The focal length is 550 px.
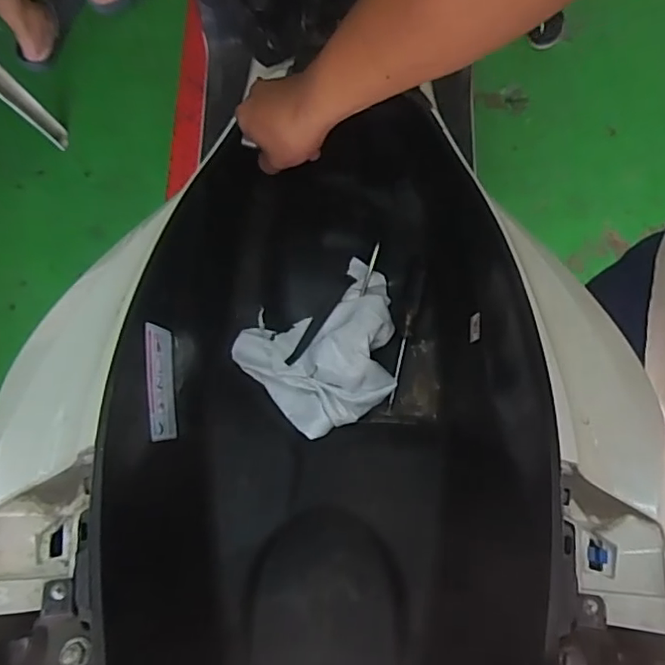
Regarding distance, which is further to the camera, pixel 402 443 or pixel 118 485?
pixel 402 443

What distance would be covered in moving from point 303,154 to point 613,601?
1.379 ft

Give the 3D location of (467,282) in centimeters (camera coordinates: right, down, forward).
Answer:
(16.1, -6.0, 65.4)

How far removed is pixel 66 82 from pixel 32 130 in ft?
0.569

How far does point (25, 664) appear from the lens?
0.989 feet

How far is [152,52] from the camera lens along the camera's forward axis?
147.3cm

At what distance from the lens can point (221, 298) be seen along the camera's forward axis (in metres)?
0.645

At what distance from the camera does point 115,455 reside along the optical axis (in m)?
0.526

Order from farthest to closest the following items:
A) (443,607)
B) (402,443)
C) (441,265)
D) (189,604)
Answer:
(441,265), (402,443), (443,607), (189,604)

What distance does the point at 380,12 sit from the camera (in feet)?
1.151

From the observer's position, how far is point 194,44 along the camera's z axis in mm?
1186

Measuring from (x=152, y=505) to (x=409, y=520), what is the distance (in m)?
0.247

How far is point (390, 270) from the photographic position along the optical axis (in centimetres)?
65.1

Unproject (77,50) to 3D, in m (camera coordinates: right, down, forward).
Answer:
(-0.659, -0.729, 1.411)

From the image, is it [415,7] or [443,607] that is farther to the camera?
[443,607]

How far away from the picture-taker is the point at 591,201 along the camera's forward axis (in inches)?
53.56

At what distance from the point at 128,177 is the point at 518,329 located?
1153 mm

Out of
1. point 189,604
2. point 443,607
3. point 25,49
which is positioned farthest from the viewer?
point 25,49

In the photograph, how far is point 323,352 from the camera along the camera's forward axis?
0.576 m

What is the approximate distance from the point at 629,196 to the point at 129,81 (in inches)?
51.91

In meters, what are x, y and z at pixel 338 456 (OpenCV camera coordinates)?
(0.007, 0.130, 0.571)

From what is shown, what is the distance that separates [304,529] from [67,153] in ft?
4.123

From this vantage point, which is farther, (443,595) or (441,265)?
(441,265)
